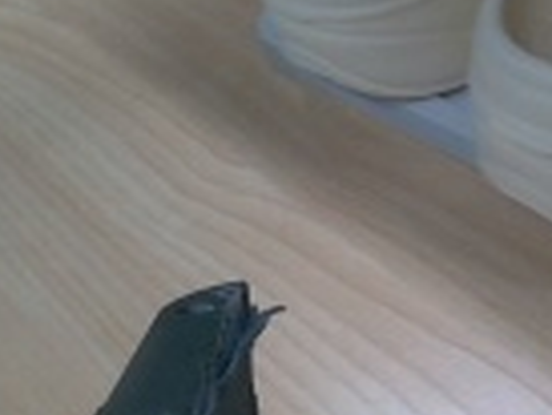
Input: Need the camera-distance difference: the spot at x=18, y=243 minus the spot at x=320, y=18. Report lengths in inches. Round it. Just the number.
Output: 2
Input: If you measured from the camera, would the spot at x=437, y=360 or the spot at x=159, y=34 be closer?
Output: spot at x=437, y=360
Input: Please report the distance between the lens and the spot at x=312, y=46. Report lengths in inches. Round it. Just the number.
Output: 11
Input: Please tell me the depth of the spot at x=372, y=368 as seen from the camera. Report lengths in inches. Round it. Just the number.
Output: 9
Input: distance camera the spot at x=114, y=78
Report lengths in inches. Round it. Just the number.
Output: 15
Input: Next, the distance between the spot at x=372, y=368 and the spot at x=114, y=78. Report lengths in inches. Round it. Just the number.
Output: 8
